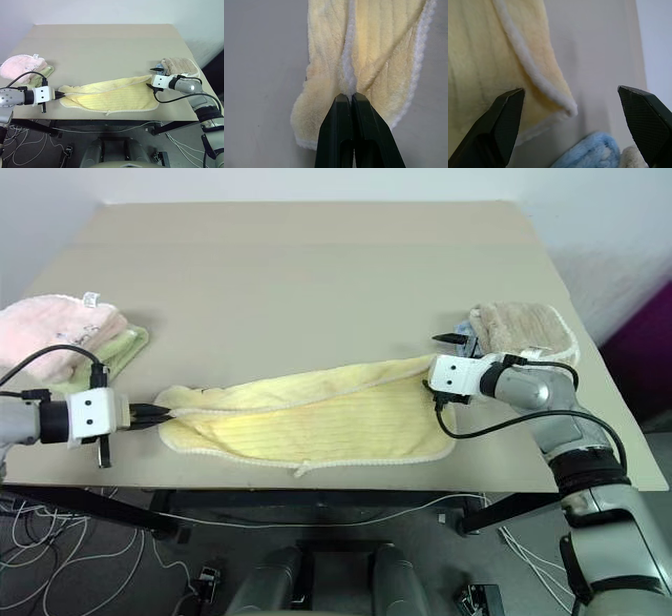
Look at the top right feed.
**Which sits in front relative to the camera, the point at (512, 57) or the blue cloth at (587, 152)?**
the point at (512, 57)

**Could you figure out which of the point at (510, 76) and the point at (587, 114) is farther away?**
the point at (587, 114)

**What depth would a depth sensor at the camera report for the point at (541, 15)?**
about 127 millimetres

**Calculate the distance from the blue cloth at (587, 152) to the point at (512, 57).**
about 104 millimetres

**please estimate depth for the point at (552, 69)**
about 123 millimetres

